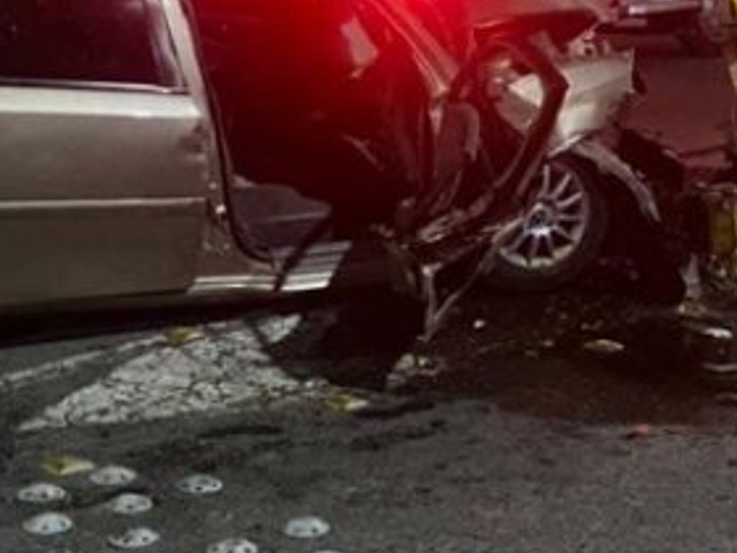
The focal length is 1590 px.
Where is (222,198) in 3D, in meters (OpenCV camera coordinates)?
(-0.51, -0.27, 5.61)

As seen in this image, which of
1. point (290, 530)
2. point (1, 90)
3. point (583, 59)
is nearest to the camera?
point (290, 530)

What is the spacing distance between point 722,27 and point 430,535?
332 cm

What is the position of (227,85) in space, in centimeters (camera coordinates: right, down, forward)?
(-61, -83, 691)

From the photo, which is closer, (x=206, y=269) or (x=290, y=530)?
(x=290, y=530)

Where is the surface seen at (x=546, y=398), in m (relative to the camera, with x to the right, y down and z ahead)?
(0.59, 0.41, 5.30)

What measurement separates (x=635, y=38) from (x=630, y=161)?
964 cm

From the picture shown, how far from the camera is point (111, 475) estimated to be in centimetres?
463

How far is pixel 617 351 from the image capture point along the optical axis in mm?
5794

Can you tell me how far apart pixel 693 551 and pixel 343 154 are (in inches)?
113

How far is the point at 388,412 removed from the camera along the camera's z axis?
5.19 metres

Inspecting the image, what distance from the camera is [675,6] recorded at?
580 inches

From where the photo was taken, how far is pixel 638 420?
16.7 feet

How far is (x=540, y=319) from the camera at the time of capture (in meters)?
6.18

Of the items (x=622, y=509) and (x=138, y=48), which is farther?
(x=138, y=48)

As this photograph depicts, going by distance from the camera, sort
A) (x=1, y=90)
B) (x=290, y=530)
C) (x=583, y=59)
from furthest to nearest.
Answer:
1. (x=583, y=59)
2. (x=1, y=90)
3. (x=290, y=530)

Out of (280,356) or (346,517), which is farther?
(280,356)

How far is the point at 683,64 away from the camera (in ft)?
46.1

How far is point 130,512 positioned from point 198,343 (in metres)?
1.52

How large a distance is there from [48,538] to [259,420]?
104 cm

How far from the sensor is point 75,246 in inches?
215

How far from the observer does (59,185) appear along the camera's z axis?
5.36 metres

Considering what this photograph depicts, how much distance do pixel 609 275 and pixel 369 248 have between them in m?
1.24
